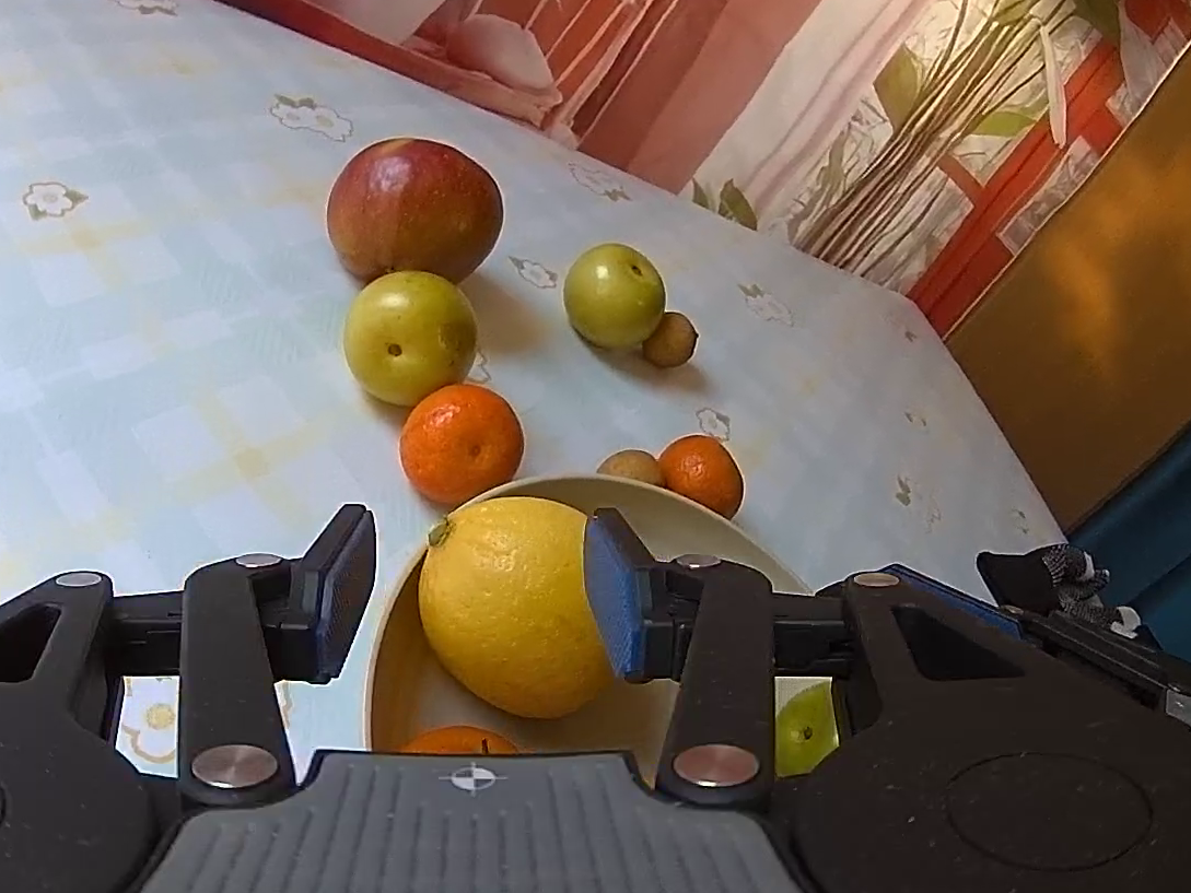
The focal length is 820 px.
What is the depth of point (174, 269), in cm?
28.6
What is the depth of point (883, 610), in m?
0.085
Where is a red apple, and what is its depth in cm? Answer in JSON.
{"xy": [421, 206], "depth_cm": 30.5}
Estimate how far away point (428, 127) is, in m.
0.466
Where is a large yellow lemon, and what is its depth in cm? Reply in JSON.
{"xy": [505, 615], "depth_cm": 18.6}
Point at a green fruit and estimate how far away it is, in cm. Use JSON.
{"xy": [615, 295], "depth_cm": 35.8}
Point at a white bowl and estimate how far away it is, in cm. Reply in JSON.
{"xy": [409, 694], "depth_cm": 19.7}
